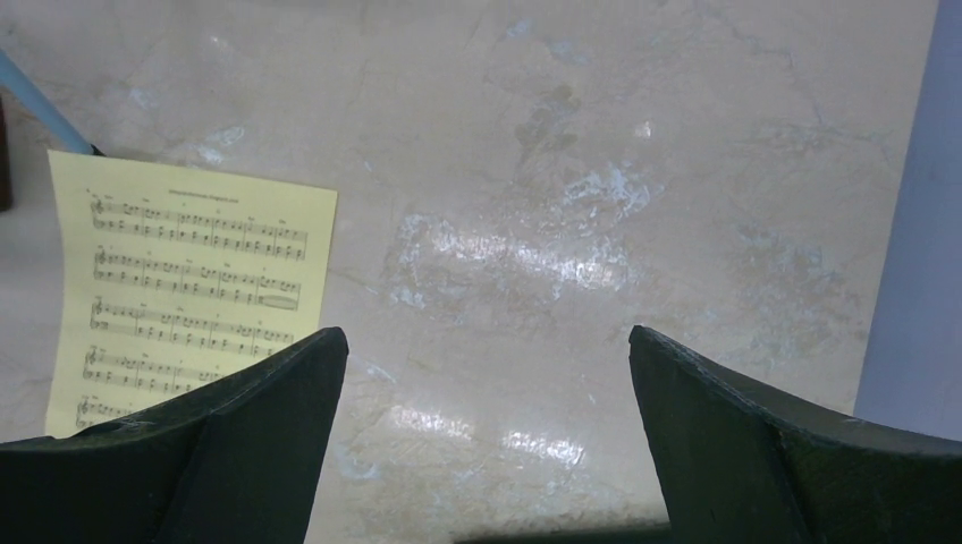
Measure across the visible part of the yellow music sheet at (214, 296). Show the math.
Physical size ≈ 21.3 cm
Opposite edges: (65, 294), (321, 299)
Apparent size = sqrt((321 - 65)^2 + (299 - 294)^2) = 256 px
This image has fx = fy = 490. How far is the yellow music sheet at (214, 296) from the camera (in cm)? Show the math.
Distance = focal length * physical size / apparent size = 490 * 21.3 / 256 = 40.8 cm
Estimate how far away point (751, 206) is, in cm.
39.1
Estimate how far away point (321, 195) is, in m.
0.394
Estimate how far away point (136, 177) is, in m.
0.396
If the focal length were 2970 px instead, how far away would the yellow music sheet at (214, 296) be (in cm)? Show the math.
Distance = focal length * physical size / apparent size = 2970 * 21.3 / 256 = 247.1 cm
